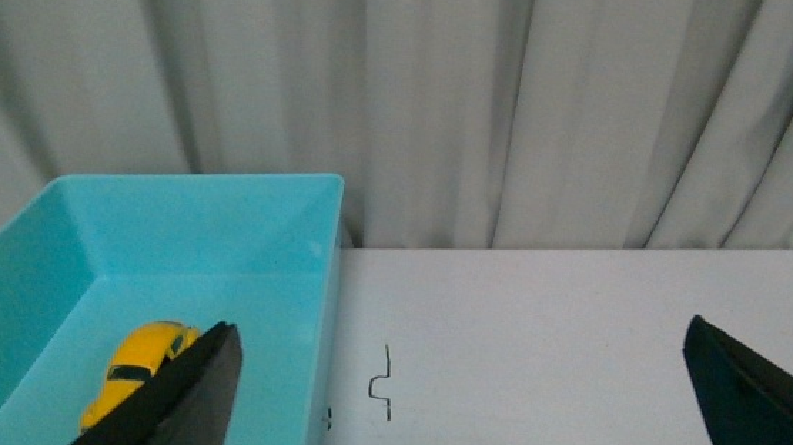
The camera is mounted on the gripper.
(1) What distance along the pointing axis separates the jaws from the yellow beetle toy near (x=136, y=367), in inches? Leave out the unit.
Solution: 7.5
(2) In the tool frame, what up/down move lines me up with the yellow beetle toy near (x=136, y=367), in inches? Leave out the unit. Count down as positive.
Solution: 8.1
